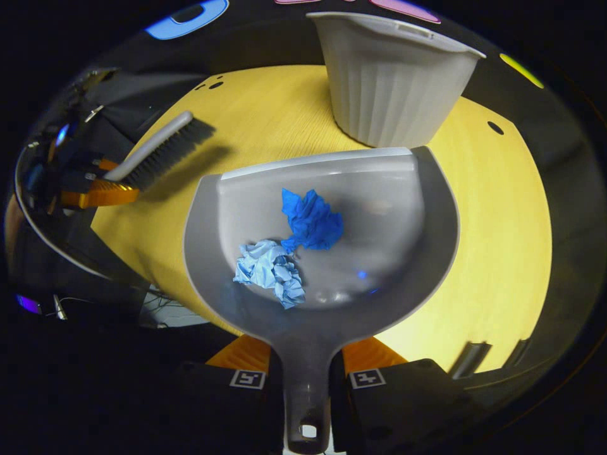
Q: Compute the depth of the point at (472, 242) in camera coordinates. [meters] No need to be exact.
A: 0.20 m
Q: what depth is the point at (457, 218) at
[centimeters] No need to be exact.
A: 10 cm
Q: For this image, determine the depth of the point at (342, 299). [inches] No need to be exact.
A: 5 in
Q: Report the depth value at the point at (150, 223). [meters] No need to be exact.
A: 0.30 m
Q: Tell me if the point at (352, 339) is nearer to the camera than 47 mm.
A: No
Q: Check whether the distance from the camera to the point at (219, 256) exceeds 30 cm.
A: No
